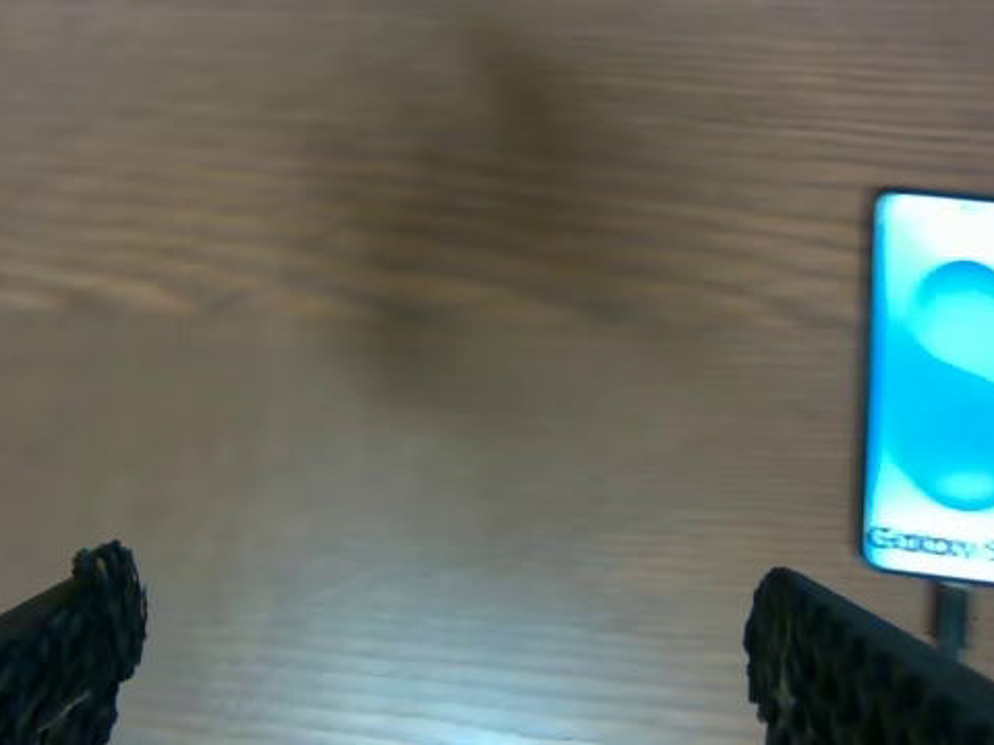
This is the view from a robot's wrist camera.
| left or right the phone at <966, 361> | Right |
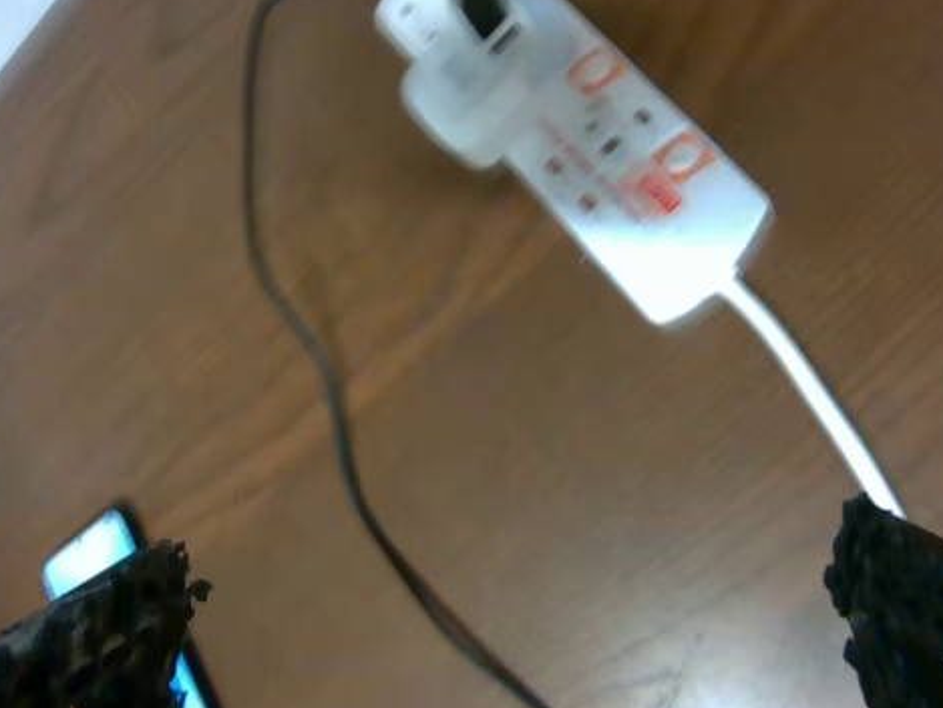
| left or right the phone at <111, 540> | Left |
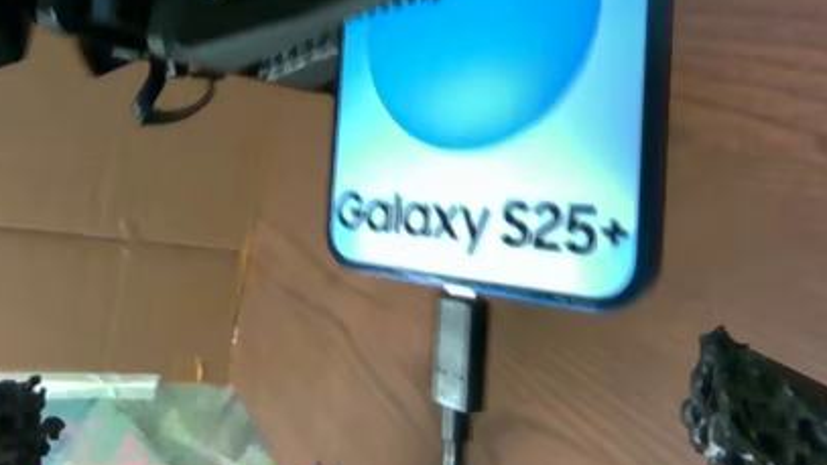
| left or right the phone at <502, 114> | Right |
